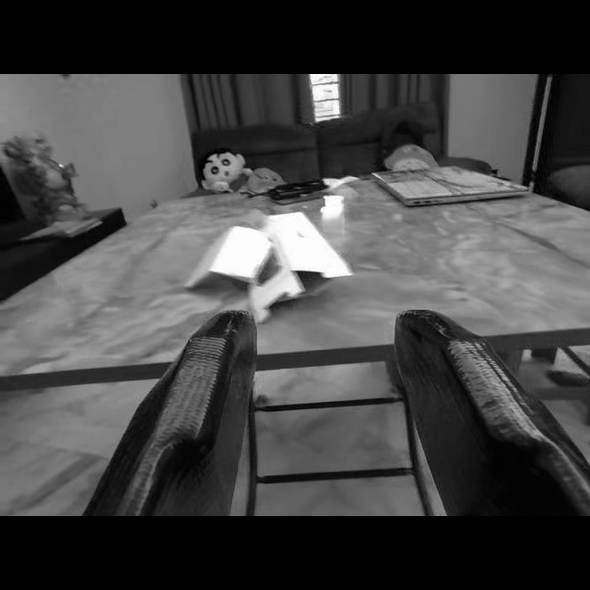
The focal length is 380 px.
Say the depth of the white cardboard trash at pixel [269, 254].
48.2 centimetres

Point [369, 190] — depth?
92.9 centimetres

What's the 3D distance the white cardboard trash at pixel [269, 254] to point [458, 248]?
26.3 centimetres

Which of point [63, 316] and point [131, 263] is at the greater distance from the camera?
point [131, 263]

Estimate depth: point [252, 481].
102.7 centimetres

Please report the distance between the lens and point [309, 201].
90.4 centimetres

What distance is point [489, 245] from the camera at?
51.6 centimetres

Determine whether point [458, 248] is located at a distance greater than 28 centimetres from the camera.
yes

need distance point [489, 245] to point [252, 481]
86.9 centimetres

